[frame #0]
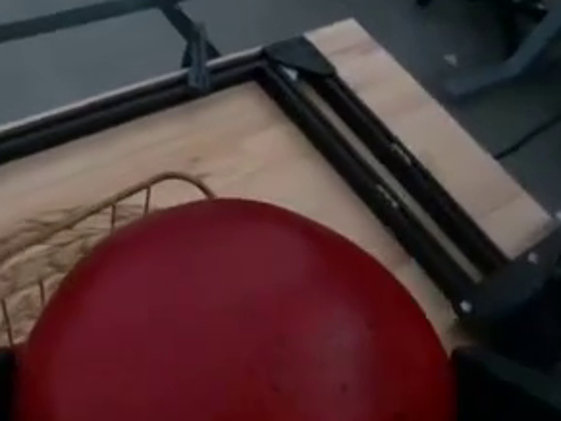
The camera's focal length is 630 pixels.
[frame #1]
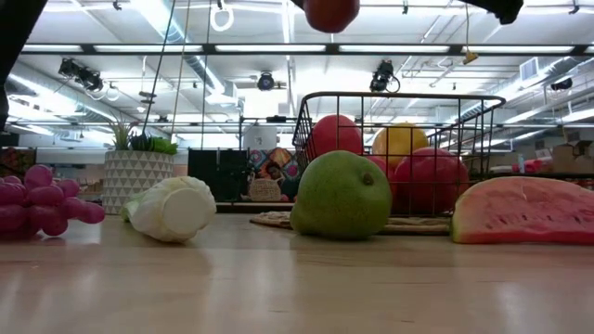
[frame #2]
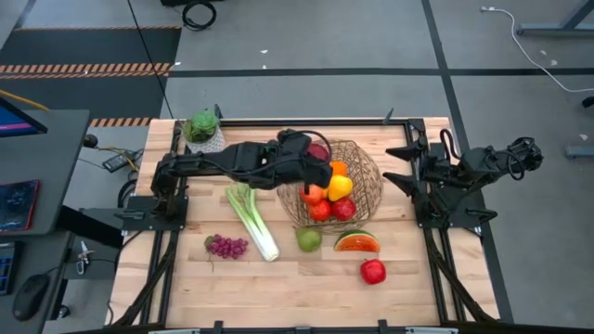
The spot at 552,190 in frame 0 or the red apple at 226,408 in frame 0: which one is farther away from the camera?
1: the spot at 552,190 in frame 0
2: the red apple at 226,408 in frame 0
1
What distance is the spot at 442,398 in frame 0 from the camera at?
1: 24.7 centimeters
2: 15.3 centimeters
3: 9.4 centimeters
3
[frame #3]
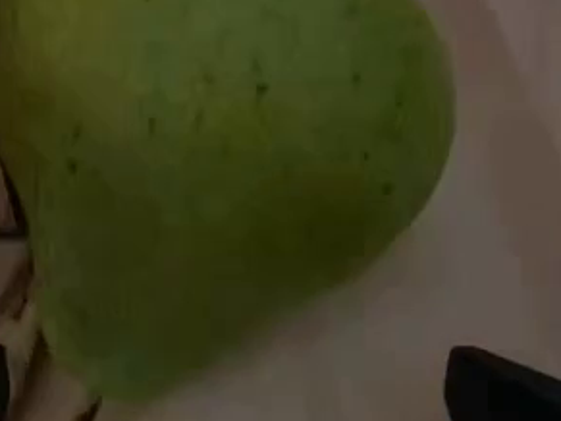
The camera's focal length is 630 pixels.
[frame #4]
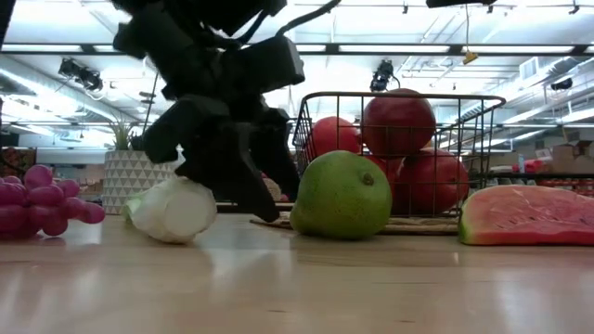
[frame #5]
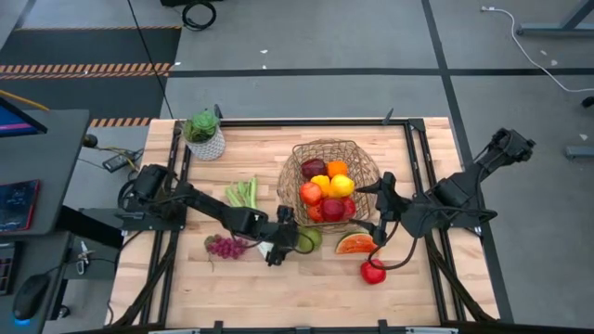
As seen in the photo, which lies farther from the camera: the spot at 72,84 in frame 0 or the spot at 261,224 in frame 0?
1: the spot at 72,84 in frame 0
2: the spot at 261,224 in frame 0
1
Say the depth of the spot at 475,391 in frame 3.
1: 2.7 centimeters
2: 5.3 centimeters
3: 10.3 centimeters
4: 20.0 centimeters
3
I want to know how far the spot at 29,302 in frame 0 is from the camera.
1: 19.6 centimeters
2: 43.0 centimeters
2
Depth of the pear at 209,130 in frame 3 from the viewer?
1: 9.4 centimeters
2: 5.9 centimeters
1
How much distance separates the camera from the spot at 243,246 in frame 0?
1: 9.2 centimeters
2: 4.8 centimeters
1
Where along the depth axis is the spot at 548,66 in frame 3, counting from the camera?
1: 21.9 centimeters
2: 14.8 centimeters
2
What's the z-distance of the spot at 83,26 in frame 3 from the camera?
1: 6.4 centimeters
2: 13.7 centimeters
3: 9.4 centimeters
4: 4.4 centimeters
3
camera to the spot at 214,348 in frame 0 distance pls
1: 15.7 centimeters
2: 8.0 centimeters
2
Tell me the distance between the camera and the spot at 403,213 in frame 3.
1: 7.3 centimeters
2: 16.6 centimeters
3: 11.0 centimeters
3
